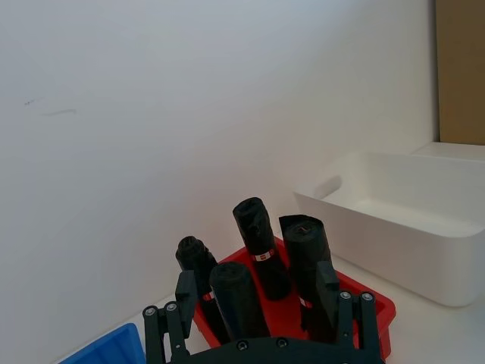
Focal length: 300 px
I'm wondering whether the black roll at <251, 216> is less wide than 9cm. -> Yep.
